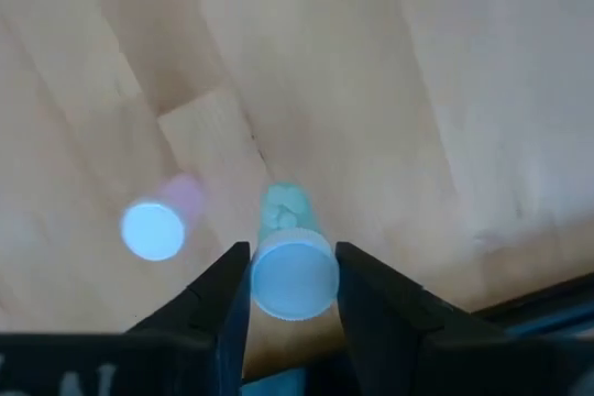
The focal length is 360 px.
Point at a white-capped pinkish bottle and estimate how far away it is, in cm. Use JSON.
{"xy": [161, 218], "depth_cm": 14.7}
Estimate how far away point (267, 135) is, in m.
0.199
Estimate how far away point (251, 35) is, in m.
0.184
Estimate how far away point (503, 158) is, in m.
0.199
